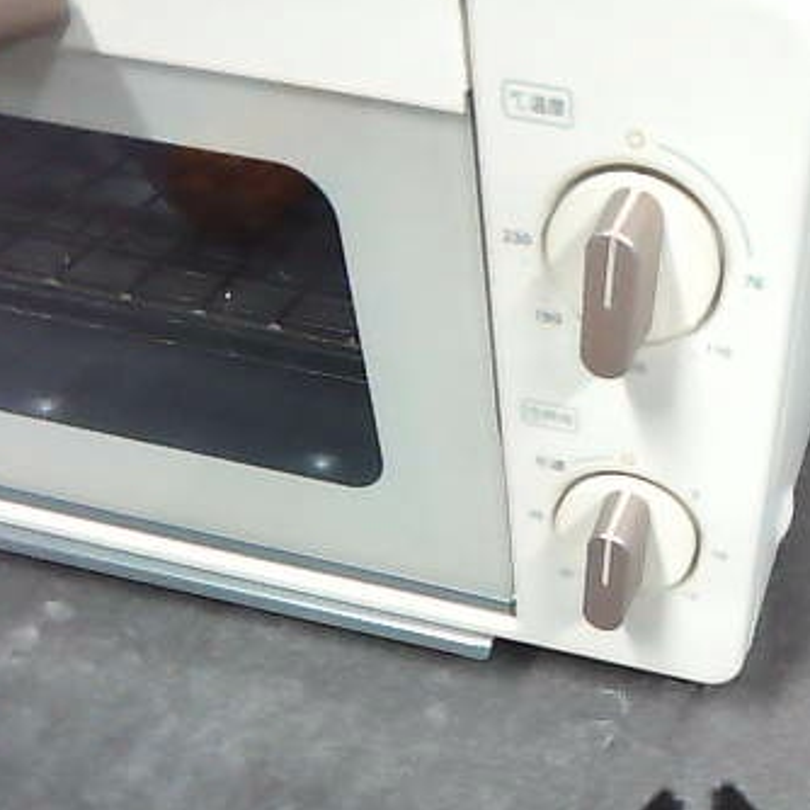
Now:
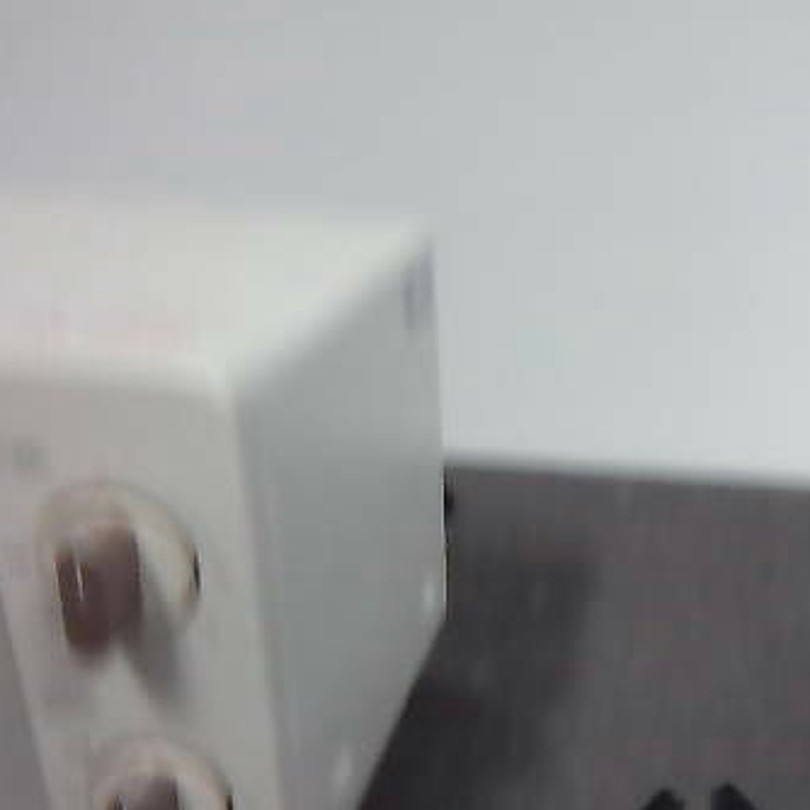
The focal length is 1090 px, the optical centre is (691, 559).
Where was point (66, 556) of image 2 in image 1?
[599, 245]
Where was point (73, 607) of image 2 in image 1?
[596, 308]
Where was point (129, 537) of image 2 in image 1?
[659, 222]
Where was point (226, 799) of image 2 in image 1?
[697, 536]
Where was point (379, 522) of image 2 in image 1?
out of view
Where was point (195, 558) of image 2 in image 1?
[726, 258]
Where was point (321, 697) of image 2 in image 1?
[794, 428]
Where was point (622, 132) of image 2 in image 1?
out of view
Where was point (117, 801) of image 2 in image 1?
[600, 530]
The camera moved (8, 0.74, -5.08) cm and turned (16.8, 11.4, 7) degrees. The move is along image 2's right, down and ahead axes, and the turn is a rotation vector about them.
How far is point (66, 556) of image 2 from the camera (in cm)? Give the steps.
In image 1: (599, 245)
Lens distortion: small
Corrected for the turn = (599, 245) rotated by (-16.8, -11.4, -7) degrees = (362, 594)
Parallax in x = 362 - 66 = 296 px
Pixels from centre = 362 - 691 = -329 px
Depth = (focal length * move right - pixels from centre * move ahead) / parallax = (1090 * 8 - (-329) * (-5.08)) / 296 = (8720 - 1671.32) / 296 = 7048.68 / 296 = 23.8 cm
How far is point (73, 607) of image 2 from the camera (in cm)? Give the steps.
In image 1: (596, 308)
Lens distortion: small
Corrected for the turn = (596, 308) rotated by (-16.8, -11.4, -7) degrees = (363, 656)
Parallax in x = 363 - 73 = 290 px
Pixels from centre = 363 - 691 = -328 px
Depth = (focal length * move right - pixels from centre * move ahead) / parallax = (1090 * 8 - (-328) * (-5.08)) / 290 = (8720 - 1666.24) / 290 = 7053.76 / 290 = 24.3 cm
